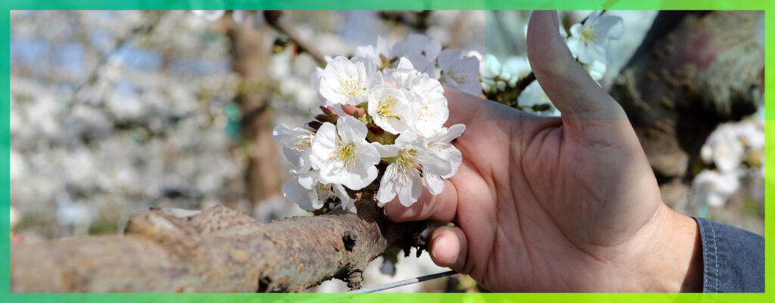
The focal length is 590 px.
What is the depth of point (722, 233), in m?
0.403
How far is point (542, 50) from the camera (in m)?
0.337
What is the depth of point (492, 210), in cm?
41.6
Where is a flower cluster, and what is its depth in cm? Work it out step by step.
Location: (380, 125)
Endpoints: (288, 199), (471, 57)
Span in pixels = √((471 - 288)² + (199 - 57)²) = 232 px
Actual span ≈ 13.0 cm
Depth = focal length · actual span / span in pixels = 590 · 13.0 / 232 = 33.1 cm
